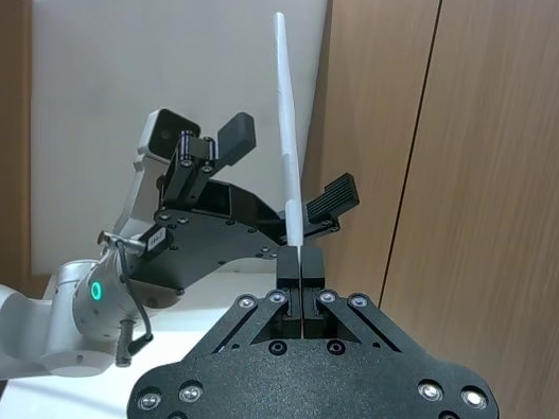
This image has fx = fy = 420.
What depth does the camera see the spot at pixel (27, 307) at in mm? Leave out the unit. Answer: 357
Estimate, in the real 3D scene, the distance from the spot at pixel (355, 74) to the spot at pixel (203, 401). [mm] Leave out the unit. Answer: 691
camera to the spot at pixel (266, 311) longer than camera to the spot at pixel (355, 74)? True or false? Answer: false
